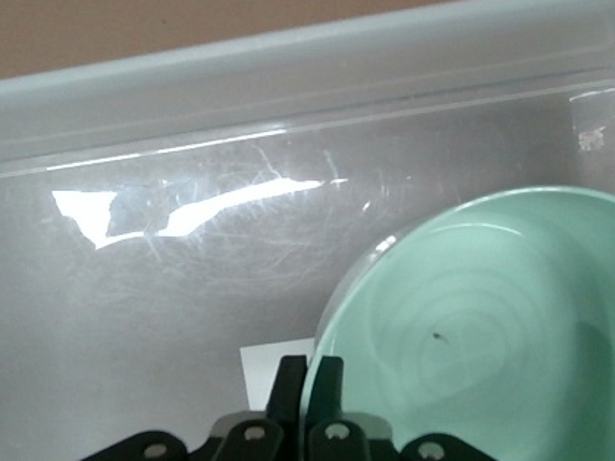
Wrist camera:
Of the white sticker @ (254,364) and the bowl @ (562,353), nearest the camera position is the bowl.
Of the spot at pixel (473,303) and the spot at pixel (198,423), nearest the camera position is the spot at pixel (473,303).
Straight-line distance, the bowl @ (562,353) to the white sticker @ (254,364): 12.2 cm.
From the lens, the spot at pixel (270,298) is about 24.1 cm away.
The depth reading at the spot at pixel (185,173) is 23.8 cm.
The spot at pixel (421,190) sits 22.8 cm from the camera.
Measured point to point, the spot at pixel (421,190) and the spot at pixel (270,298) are 7.7 cm apart.
